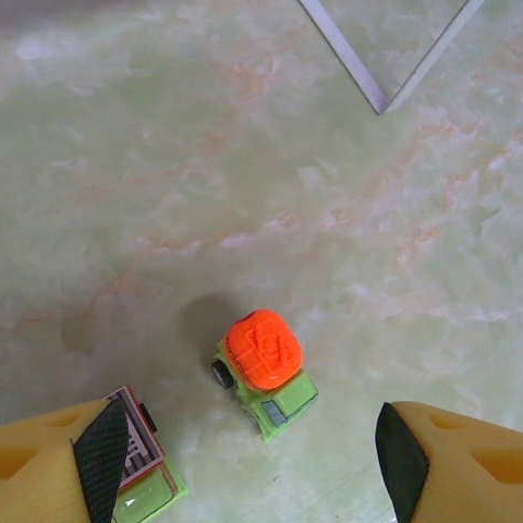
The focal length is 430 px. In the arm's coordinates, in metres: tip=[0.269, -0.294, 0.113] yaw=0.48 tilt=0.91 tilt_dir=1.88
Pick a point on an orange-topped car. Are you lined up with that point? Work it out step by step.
Orange-topped car: pixel (259, 356)
Where the gripper would land if lowered straight down: (205, 412)
Error right in the image ≈ 0.016 m
Error up in the image ≈ 0.019 m
Image right, in the arm's axes = (cos(yaw), sin(yaw)) = (cos(0.48), sin(0.48)) = (0.887, 0.462)
Image up, in the arm's axes = (-sin(yaw), cos(yaw)) = (-0.462, 0.887)
Move = error right · image right + error up · image up = 0.016 · (0.887, 0.462) + 0.019 · (-0.462, 0.887) = (0.005, 0.024) m
Target = tip + move = (0.269, -0.294) + (0.005, 0.024) = (0.274, -0.270) m
Length of the move = √(0.005² + 0.024²) = 0.025 m
Lined up (within 0.02 m)? 0.025 ≥ 0.02, so no
